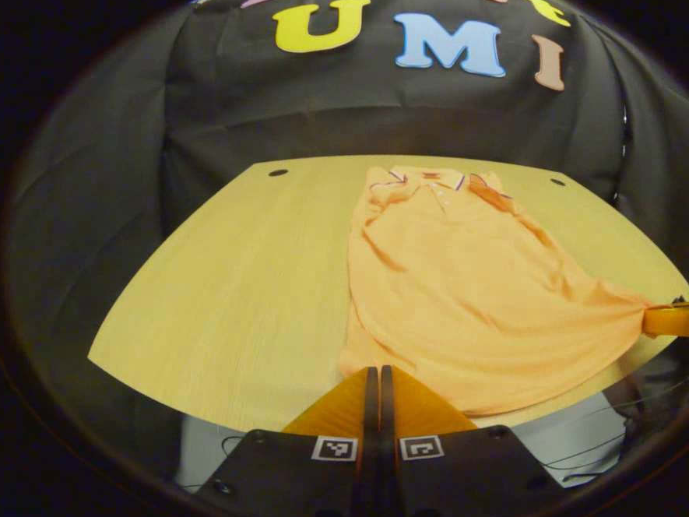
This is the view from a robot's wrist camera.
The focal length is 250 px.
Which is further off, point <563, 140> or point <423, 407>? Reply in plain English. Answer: Of point <563, 140> and point <423, 407>, the more remote from the camera is point <563, 140>.
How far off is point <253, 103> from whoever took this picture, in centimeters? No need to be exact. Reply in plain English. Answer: The distance between the lens and point <253, 103> is 70 centimetres.
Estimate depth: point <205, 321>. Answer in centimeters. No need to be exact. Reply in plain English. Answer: Relative to the camera, point <205, 321> sits at a depth of 25 centimetres.
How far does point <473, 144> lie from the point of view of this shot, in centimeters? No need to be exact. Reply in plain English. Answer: The range from the camera to point <473, 144> is 68 centimetres.
